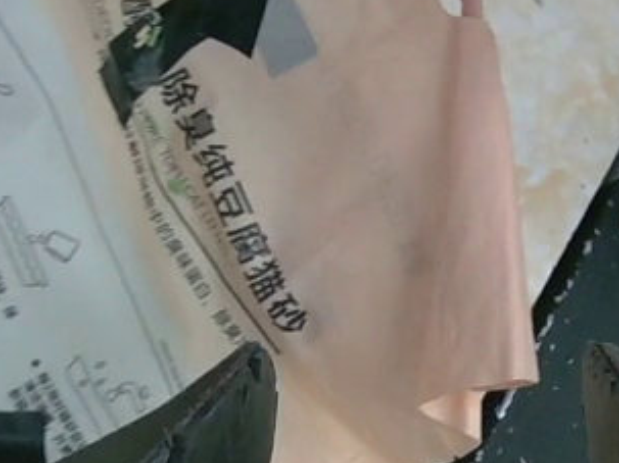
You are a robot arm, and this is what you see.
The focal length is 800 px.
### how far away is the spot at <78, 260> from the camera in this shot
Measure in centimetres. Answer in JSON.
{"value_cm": 22.9}

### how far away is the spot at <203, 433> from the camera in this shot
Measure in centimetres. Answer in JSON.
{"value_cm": 10.5}

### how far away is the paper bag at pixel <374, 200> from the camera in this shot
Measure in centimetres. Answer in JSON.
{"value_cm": 23.3}

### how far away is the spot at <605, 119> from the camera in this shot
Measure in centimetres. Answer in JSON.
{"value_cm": 41.4}

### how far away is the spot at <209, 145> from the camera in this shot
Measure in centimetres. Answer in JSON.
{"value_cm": 25.2}

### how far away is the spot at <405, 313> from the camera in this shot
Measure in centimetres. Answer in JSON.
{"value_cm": 22.3}

